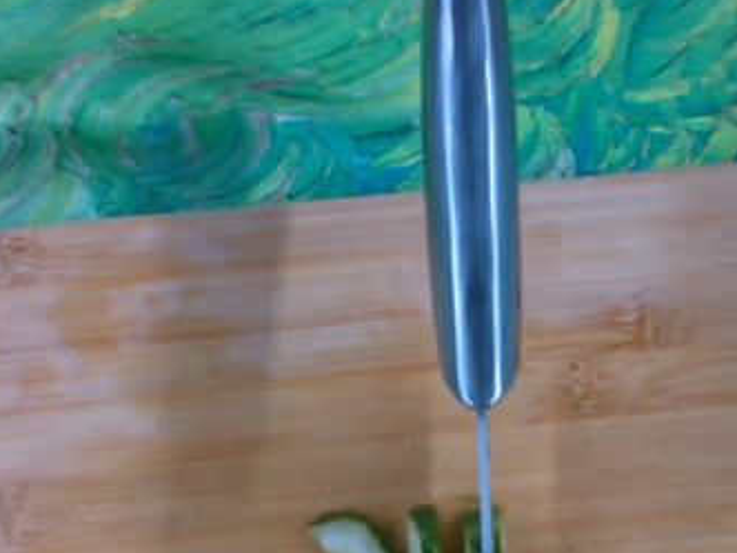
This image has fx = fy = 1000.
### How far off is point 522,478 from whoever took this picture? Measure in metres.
It's 0.320 metres away.

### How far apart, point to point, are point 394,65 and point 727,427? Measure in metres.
0.169 metres or so.

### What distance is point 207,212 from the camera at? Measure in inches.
Its depth is about 13.5 inches.

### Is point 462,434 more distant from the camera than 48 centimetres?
No

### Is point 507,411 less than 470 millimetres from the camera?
Yes

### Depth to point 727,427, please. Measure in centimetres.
Roughly 31.5 centimetres from the viewpoint.

